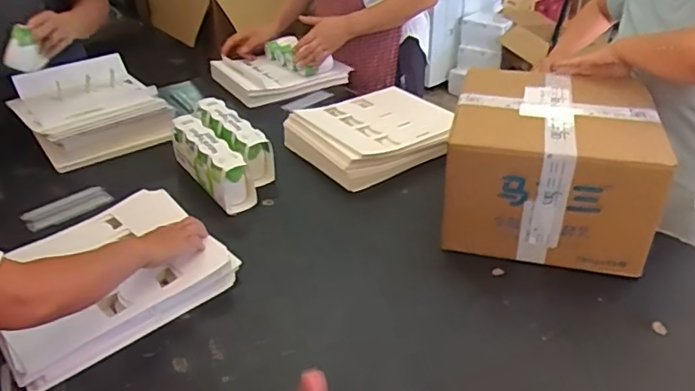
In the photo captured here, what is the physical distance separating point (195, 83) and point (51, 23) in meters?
0.446

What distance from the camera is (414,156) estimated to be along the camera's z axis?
1.187m

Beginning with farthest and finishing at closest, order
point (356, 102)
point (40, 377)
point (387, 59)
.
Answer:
1. point (387, 59)
2. point (356, 102)
3. point (40, 377)

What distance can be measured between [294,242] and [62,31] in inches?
30.52

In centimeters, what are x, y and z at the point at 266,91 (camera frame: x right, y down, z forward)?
(-21.1, -27.2, 147.0)

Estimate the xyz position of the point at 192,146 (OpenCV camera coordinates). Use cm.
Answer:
(-31.1, -9.8, 113.1)

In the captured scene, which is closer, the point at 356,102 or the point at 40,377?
the point at 40,377

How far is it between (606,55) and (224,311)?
0.784 m

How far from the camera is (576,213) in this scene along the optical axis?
86.5 cm

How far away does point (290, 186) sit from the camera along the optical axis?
1178 mm

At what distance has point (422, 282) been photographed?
92.7cm

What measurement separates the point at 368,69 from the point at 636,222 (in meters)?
0.917

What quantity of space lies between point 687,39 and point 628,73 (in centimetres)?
18.4

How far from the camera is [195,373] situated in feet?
2.521

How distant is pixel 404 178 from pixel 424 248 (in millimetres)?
238

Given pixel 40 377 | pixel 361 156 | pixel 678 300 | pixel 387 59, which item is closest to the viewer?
pixel 40 377

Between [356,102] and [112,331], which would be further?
[356,102]

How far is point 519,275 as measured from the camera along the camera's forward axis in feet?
2.982

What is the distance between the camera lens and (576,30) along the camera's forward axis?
1.428 meters

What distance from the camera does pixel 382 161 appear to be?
1.150m

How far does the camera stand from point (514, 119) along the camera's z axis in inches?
36.61

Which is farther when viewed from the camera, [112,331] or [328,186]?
[328,186]

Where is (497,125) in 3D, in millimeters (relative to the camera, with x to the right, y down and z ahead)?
(246, -114, 921)
